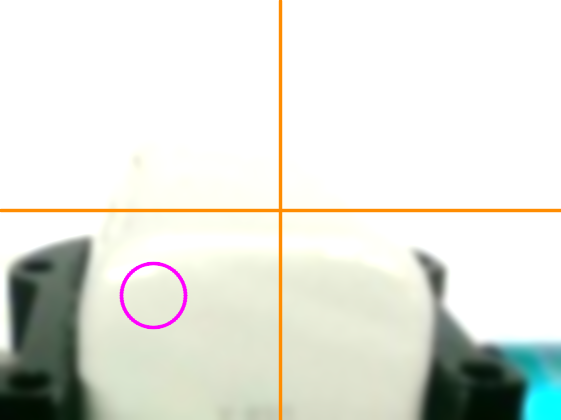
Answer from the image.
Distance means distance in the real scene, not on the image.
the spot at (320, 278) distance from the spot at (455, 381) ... 0.6 in
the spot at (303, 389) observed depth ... 3.2 in
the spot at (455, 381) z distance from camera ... 3.2 in
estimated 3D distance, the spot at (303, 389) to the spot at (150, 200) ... 0.9 in
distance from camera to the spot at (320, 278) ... 3.1 in
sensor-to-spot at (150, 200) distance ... 3.3 in
